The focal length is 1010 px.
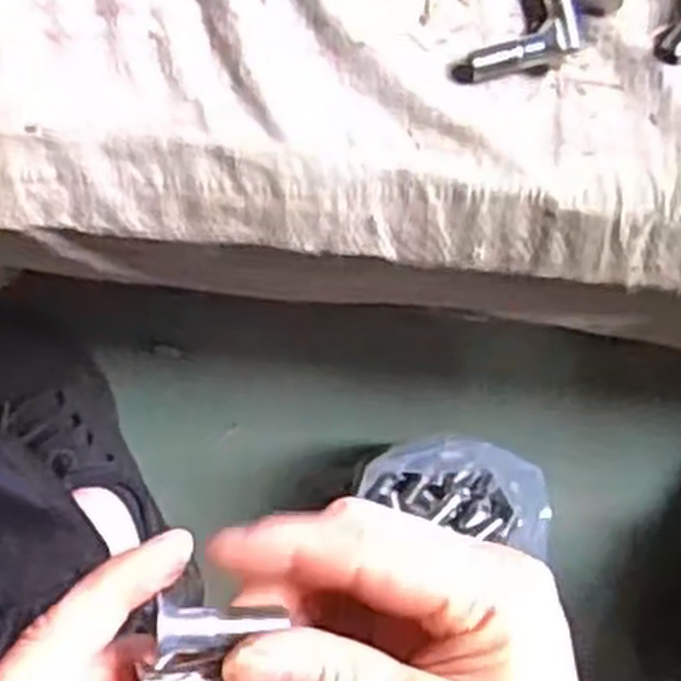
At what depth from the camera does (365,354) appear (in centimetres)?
71.4

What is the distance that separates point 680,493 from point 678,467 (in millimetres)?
18

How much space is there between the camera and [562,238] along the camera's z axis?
0.413 m

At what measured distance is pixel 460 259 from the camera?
42.4 cm

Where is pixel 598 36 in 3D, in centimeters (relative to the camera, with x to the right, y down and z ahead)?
(10.3, -12.0, 41.1)

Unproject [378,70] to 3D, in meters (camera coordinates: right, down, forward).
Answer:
(0.016, -0.105, 0.410)

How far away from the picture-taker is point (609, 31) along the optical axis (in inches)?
16.17

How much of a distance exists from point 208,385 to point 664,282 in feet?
1.203

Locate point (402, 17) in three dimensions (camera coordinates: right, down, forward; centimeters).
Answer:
(2.5, -12.6, 41.4)

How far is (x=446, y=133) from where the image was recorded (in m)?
0.404

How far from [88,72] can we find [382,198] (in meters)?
0.128

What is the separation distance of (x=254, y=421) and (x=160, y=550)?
45.4 centimetres

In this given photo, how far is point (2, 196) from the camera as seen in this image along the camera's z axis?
0.419 metres

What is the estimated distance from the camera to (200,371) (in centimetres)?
70.8

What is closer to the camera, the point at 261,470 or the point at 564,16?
the point at 564,16

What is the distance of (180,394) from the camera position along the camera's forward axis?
27.74 inches

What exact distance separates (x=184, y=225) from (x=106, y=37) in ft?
0.259

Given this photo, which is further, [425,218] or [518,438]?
[518,438]

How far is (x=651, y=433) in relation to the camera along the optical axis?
2.231ft
